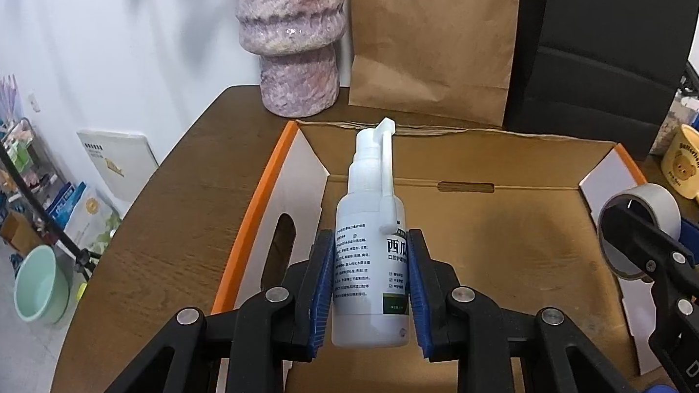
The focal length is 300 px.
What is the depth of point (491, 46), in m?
0.31
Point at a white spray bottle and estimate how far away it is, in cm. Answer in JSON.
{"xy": [370, 315], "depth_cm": 9.1}
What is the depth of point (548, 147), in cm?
24.5
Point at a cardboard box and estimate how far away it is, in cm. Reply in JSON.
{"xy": [503, 205], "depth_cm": 26.7}
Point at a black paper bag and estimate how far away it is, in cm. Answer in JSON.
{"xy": [579, 69], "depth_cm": 27.1}
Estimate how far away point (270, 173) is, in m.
0.20
